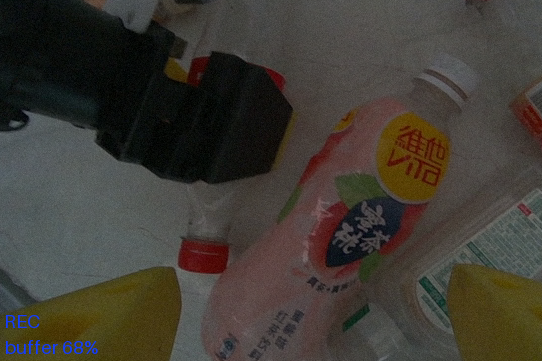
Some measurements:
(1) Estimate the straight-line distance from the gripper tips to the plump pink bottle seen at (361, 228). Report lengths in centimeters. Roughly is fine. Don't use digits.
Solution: Ten centimetres.
